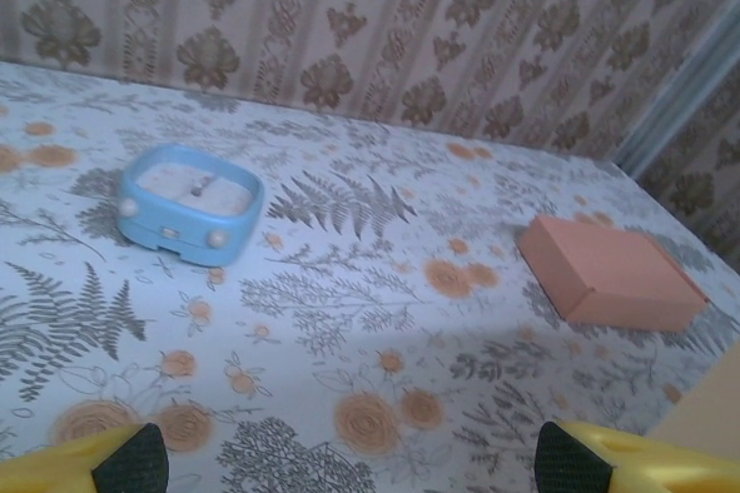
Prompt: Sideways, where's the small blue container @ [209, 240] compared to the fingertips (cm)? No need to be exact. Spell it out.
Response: Left by nine centimetres

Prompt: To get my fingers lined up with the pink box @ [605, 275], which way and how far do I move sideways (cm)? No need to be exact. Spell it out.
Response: Right by twenty-three centimetres

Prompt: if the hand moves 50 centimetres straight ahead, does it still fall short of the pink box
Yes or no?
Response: No

